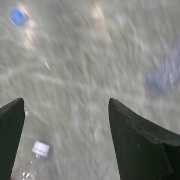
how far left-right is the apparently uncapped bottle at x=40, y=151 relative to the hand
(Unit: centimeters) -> Left 6.2 centimeters.
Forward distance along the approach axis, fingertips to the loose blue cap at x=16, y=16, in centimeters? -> Roughly 25.1 centimeters.
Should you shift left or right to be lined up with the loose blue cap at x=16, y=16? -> Left.
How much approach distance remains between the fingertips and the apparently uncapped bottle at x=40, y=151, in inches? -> Roughly 2.3 inches.
